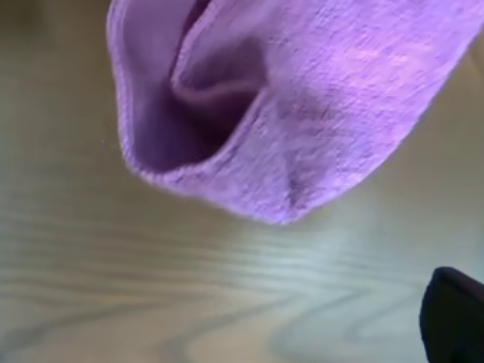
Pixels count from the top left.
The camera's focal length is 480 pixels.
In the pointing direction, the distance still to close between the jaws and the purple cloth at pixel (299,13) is 9.7 centimeters.
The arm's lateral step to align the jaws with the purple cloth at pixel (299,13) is 3.6 centimeters to the right.
